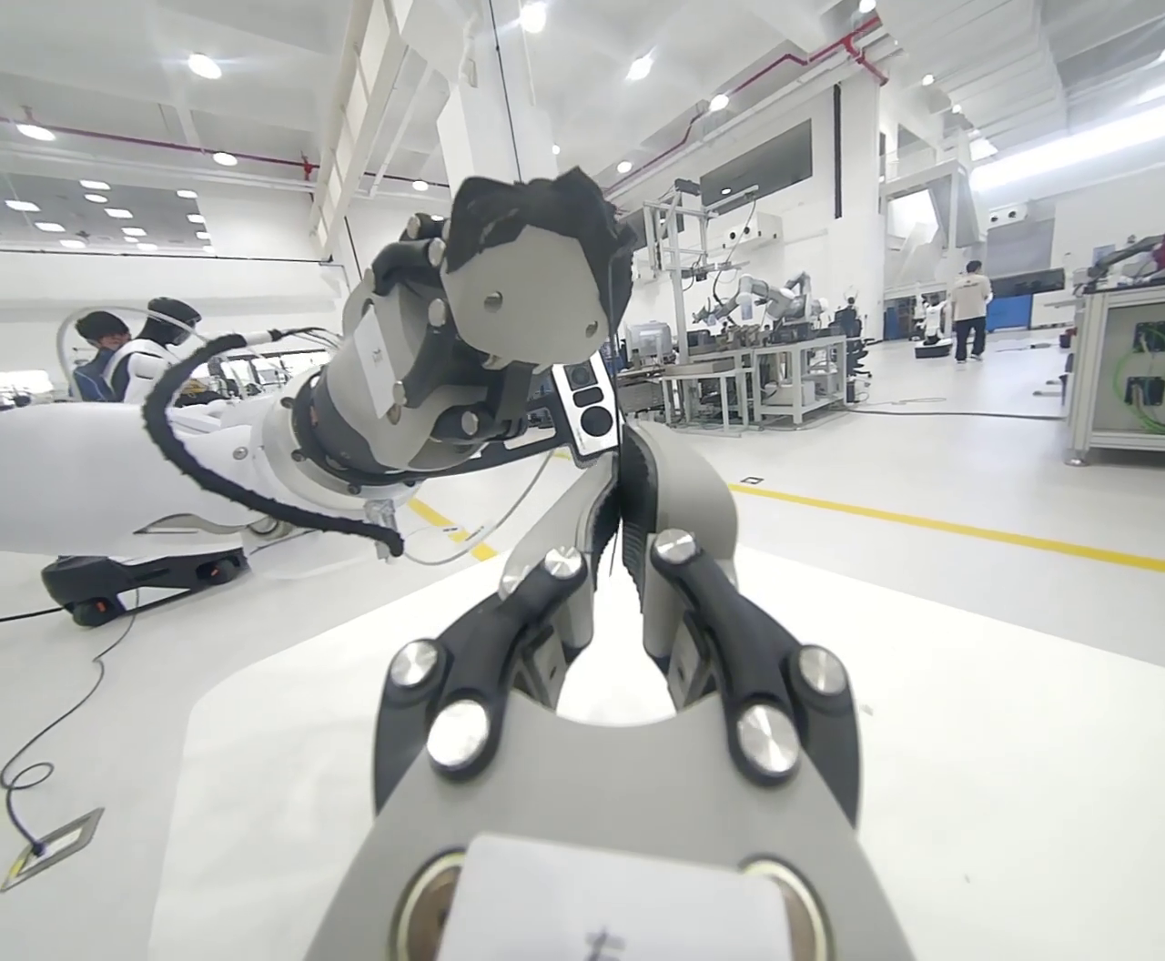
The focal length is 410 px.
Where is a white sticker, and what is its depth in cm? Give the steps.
Pixel: (528, 899)
Edges: (454, 897), (781, 897)
Size in the image = 781 − 454 = 327 px
Actual size ≈ 3.4 cm
Distance = focal length × actual size / size in the image = 410 × 3.4 / 327 = 4.3 cm
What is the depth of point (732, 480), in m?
2.742
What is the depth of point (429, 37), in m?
3.088
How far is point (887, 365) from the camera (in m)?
5.481
